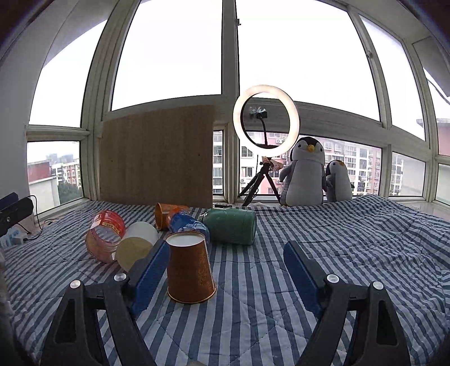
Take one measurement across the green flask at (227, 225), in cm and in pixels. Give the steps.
True span ≈ 7.8 cm
Edges: (227, 243), (228, 207)
Span in pixels = √((228 - 227)² + (243 - 207)²) = 36 px
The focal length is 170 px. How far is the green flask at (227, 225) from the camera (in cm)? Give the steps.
Distance from the camera = focal length · true span / span in pixels = 170 · 7.8 / 36 = 36.8 cm
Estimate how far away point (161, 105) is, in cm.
65.6
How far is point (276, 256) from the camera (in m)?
0.318
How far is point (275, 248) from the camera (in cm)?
35.4
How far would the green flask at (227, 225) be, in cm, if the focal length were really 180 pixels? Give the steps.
Distance from the camera = focal length · true span / span in pixels = 180 · 7.8 / 36 = 39.0 cm
